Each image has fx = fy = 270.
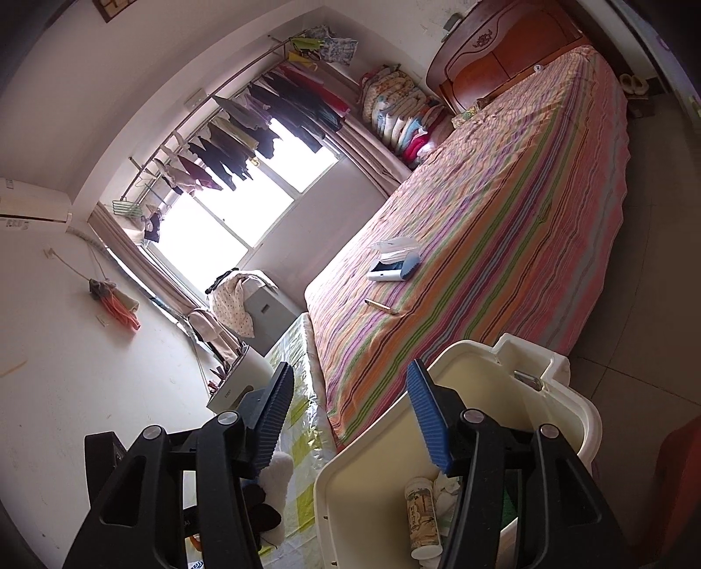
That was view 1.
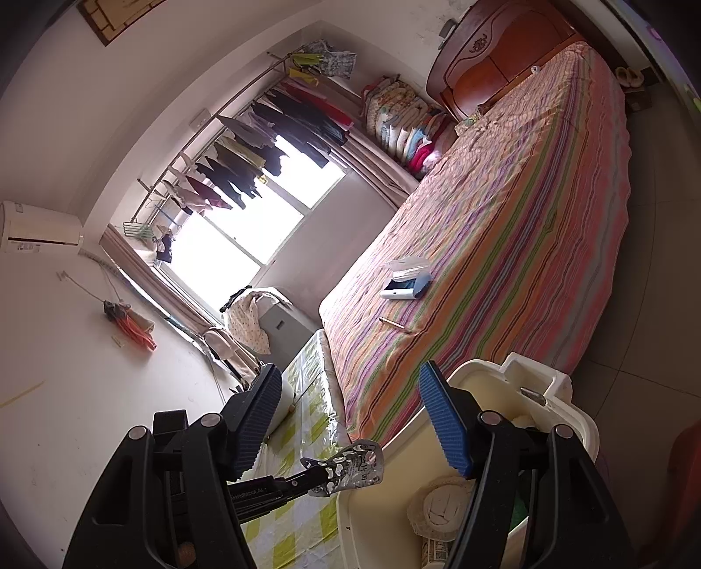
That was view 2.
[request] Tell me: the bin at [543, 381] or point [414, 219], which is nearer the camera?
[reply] The bin at [543, 381].
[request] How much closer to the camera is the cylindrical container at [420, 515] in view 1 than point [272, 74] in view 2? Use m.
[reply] 1.91 meters.
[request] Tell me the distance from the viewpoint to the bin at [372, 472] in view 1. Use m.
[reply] 0.24 meters.
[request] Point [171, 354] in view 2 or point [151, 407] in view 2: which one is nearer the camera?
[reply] Point [151, 407] in view 2.
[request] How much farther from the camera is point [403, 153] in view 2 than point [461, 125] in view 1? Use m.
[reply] 0.85 meters.
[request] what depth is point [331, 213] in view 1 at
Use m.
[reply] 2.86 meters.
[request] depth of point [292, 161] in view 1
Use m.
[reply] 2.76 meters.
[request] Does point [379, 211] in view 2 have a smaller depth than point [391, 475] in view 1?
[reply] No.
